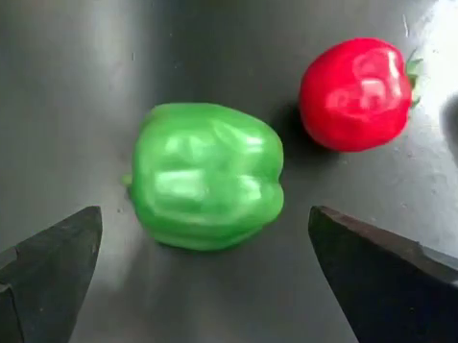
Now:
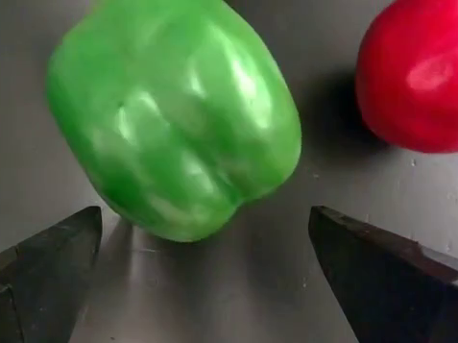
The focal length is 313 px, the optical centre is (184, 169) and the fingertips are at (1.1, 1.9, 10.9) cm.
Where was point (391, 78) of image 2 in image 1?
[318, 105]
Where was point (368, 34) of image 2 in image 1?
[303, 78]
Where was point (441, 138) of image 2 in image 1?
[352, 139]
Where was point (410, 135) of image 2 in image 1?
[334, 138]
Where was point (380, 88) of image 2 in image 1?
[313, 111]
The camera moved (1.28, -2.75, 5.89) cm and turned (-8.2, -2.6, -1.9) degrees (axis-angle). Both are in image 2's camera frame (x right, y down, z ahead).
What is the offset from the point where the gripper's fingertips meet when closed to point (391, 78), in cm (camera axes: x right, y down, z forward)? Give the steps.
Same point in image 1: (318, 105)
Lens distortion: small
With the camera's turn undone = (318, 105) rotated by (8.2, 2.6, 1.9) degrees = (344, 60)
Disparity in x = 344 − 391 = -47 px
Pixels from centre = 344 − 184 = 160 px
Depth = (focal length × move right − pixels from centre × move ahead) / disparity = (313 × 1.28 − 160 × 5.89) / (-47) = (400.64 − 942.4) / (-47) = -541.76 / (-47) = 11.5 cm
Right of the camera = (x − centre x) × depth / focal length = (391 − 184) × 11.5 / 313 = 7.6 cm
Down from the camera = (y − centre y) × depth / focal length = (78 − 169) × 11.5 / 313 = -3.3 cm
From the fingertips = (right, down, depth) − fingertips = (7.6, -3.3, 11.5) − (1.1, 1.9, 10.9) = (6.5, -5.2, 0.6) cm
Between the fingers? no
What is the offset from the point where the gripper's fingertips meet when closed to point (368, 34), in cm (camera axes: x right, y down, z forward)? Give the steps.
Same point in image 1: (303, 78)
Lens distortion: small
With the camera's turn undone = (303, 78) rotated by (8.2, 2.6, 1.9) degrees = (331, 29)
Disparity in x = 331 − 368 = -37 px
Pixels from centre = 331 − 184 = 147 px
Depth = (focal length × move right − pixels from centre × move ahead) / disparity = (313 × 1.28 − 147 × 5.89) / (-37) = (400.64 − 865.83) / (-37) = -465.19 / (-37) = 12.6 cm
Right of the camera = (x − centre x) × depth / focal length = (368 − 184) × 12.6 / 313 = 7.4 cm
Down from the camera = (y − centre y) × depth / focal length = (34 − 169) × 12.6 / 313 = -5.4 cm
From the fingertips = (right, down, depth) − fingertips = (7.4, -5.4, 12.6) − (1.1, 1.9, 10.9) = (6.3, -7.3, 1.7) cm
Between the fingers? no
